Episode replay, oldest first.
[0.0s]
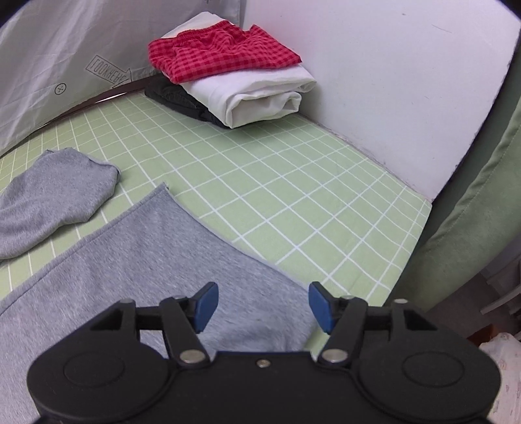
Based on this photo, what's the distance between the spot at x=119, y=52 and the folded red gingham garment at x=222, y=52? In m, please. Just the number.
0.257
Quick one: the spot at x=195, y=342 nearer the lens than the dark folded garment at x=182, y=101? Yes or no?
Yes
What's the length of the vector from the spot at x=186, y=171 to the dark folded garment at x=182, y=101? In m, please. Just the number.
0.191
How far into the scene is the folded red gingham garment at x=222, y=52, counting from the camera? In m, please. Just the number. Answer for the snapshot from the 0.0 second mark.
0.345
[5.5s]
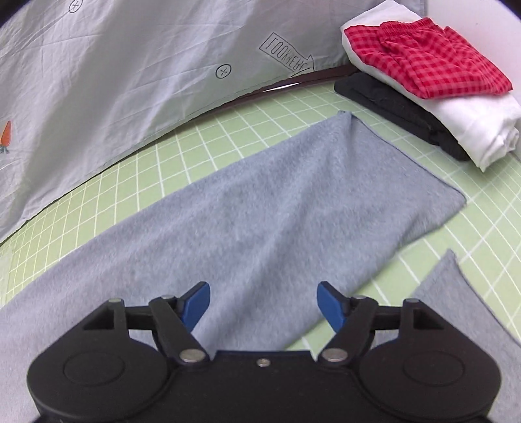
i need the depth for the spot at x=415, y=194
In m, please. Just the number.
0.240
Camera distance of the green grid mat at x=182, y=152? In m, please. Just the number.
0.348
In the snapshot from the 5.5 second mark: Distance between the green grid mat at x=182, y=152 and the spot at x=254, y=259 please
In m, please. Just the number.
0.230
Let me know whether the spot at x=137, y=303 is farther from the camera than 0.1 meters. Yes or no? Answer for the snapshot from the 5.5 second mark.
Yes
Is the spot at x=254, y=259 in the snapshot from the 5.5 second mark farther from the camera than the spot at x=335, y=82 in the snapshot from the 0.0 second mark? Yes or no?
No
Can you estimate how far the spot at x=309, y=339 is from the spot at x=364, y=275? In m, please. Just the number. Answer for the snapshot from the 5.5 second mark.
0.071
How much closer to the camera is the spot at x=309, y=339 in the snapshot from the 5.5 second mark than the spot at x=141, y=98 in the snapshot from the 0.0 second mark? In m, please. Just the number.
0.291
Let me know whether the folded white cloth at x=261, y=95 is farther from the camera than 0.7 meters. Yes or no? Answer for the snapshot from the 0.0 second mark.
No
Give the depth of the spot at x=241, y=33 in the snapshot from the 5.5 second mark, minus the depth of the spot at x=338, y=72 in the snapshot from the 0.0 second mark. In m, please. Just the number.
-0.109
